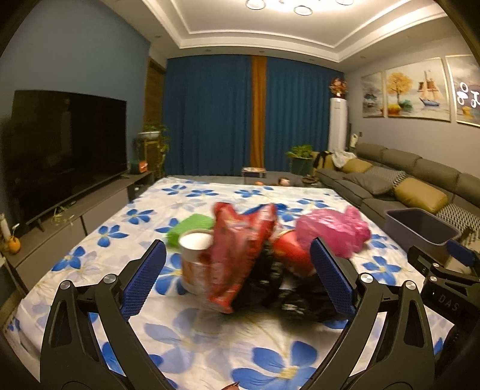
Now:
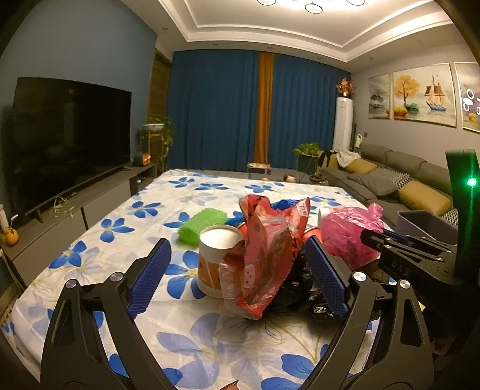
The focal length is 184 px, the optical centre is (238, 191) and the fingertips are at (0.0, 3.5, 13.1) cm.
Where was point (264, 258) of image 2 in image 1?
[232, 258]
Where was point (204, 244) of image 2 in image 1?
[183, 246]
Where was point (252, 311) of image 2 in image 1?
[221, 305]
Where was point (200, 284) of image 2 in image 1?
[183, 282]
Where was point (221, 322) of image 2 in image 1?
[200, 315]
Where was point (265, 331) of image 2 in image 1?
[239, 325]
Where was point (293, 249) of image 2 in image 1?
[253, 250]
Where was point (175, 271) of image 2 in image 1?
[163, 271]
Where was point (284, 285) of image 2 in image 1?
[253, 283]
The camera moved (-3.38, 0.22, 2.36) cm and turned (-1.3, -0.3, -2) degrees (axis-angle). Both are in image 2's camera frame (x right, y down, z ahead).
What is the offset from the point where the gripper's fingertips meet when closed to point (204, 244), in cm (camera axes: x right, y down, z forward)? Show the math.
Match in image 1: (183, 246)
Lens distortion: too large to triangulate
Depth: about 20.7 cm
Right of the camera: about -3.9 cm
Down from the camera: about 6.3 cm
From the fingertips = (right, down, depth) - fingertips = (-3.9, 6.3, 20.7) - (0.0, 3.5, 13.1) = (-3.9, 2.8, 7.6) cm
Would the fingertips close on that exact spot? no
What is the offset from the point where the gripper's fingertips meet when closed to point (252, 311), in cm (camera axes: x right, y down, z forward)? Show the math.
Match in image 1: (221, 305)
Lens distortion: too large to triangulate
Depth: about 14.2 cm
Right of the camera: about 1.3 cm
Down from the camera: about 11.1 cm
From the fingertips = (right, down, depth) - fingertips = (1.3, 11.1, 14.2) - (0.0, 3.5, 13.1) = (1.3, 7.6, 1.1) cm
Would the fingertips close on that exact spot? no
